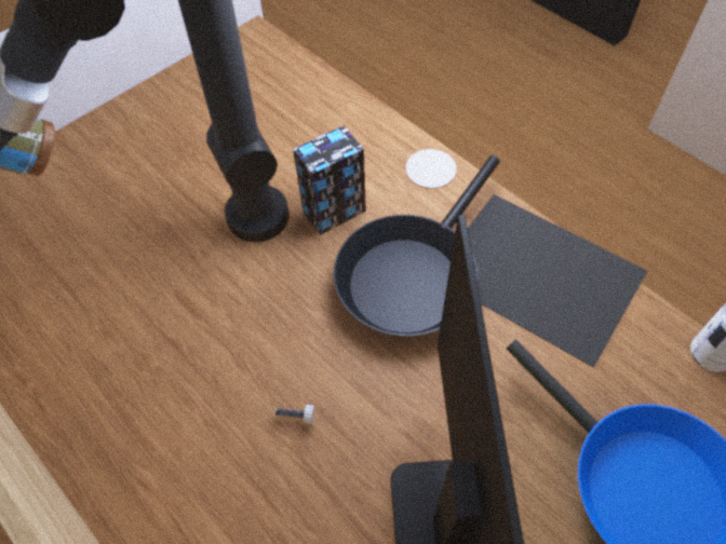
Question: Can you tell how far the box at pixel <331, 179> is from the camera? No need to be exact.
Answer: 43 inches.

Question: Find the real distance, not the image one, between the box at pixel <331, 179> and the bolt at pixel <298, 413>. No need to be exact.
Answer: 15 inches.

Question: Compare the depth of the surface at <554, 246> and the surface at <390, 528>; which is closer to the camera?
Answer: The surface at <390, 528>.

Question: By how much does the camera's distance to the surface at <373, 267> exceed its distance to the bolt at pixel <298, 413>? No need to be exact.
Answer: 6 inches.

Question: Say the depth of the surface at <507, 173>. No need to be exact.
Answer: 97 inches.

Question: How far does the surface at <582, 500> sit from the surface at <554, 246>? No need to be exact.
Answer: 18 inches.

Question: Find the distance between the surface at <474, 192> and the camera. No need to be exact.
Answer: 46 inches.

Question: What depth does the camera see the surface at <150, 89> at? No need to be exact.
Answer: 56 inches.

